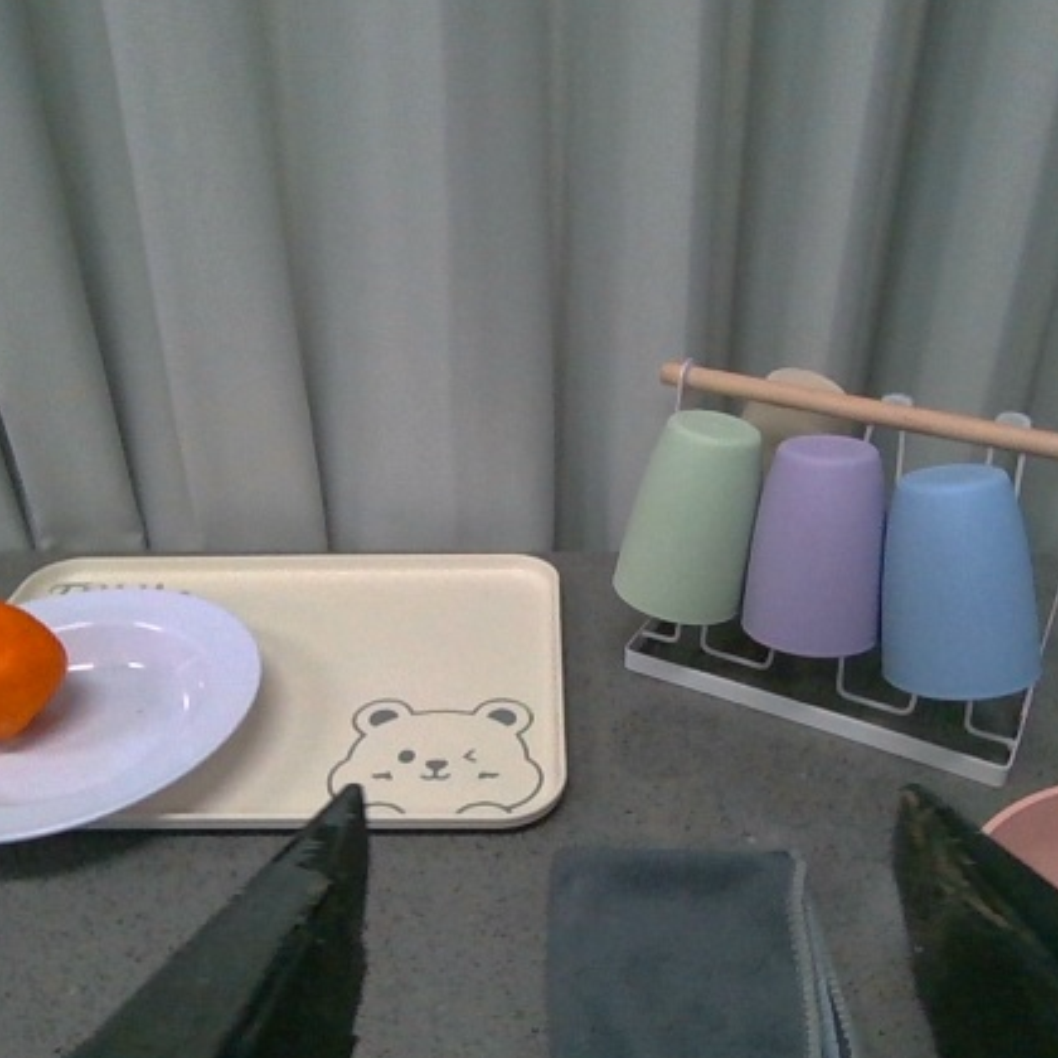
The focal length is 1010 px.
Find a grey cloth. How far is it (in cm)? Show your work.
Position in the image: (693, 998)
Endpoints: (550, 982), (835, 982)
Size in the image = 835 - 550 = 285 px
Real size ≈ 12.1 cm
Distance from the camera = focal length × real size / size in the image = 1010 × 12.1 / 285 = 42.9 cm
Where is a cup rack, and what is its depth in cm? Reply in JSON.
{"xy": [845, 699], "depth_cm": 60.0}
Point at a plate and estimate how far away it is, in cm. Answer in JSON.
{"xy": [162, 683], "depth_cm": 63.0}
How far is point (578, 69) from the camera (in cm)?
63.4
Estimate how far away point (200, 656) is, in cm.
62.7
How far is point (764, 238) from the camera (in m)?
0.698
